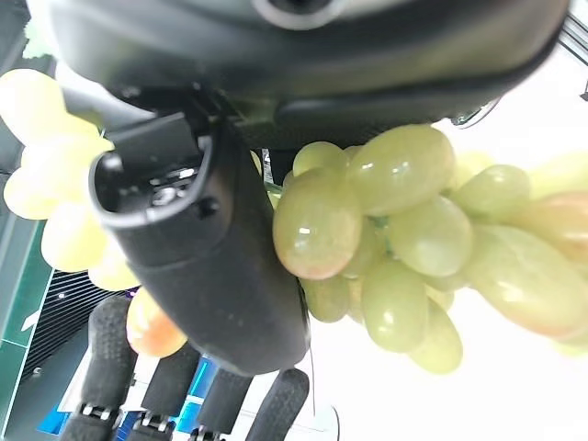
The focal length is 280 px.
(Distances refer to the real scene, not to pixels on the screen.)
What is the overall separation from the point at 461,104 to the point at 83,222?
103mm

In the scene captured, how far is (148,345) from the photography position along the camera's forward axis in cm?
10.0

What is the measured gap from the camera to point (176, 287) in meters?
0.063

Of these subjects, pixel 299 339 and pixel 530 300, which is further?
pixel 299 339

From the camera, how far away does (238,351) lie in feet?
0.261

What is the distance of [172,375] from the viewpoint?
12.4 cm

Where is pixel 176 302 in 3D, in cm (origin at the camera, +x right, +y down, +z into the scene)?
(-2.7, 1.7, 6.5)

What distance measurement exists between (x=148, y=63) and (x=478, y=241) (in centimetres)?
8.0

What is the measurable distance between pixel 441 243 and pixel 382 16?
4.6cm

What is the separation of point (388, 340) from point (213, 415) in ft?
0.358

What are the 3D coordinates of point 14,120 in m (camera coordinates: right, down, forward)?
(-0.081, -0.031, 0.080)

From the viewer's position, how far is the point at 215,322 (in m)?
0.071

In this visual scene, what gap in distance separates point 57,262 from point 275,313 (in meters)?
0.069

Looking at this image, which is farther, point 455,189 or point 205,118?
point 455,189

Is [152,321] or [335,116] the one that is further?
[152,321]

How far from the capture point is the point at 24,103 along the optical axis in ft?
0.263

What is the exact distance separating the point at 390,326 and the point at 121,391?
0.382 ft

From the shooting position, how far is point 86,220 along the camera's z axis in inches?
3.26

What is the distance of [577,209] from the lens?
65 millimetres

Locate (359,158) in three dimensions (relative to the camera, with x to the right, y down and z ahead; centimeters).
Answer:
(1.6, -1.7, 6.7)

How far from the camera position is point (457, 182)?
80 mm
